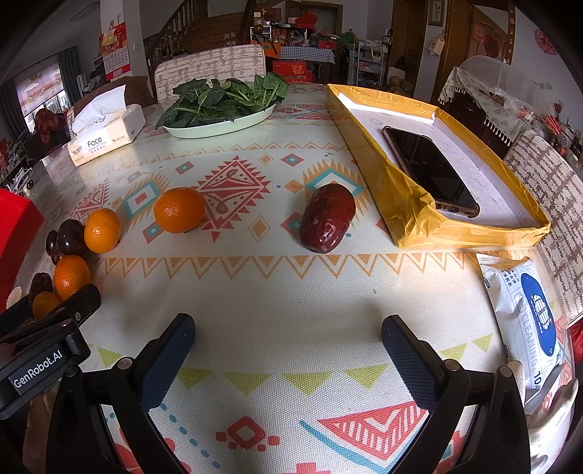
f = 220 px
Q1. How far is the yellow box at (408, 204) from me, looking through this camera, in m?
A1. Approx. 0.121 m

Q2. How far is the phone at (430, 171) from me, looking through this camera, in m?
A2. Approx. 0.184 m

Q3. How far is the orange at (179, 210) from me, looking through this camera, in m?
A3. Approx. 0.130 m

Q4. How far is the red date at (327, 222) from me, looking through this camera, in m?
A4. Approx. 0.124 m

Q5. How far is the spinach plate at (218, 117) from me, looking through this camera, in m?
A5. Approx. 0.219 m

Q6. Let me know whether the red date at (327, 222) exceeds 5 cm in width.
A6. No

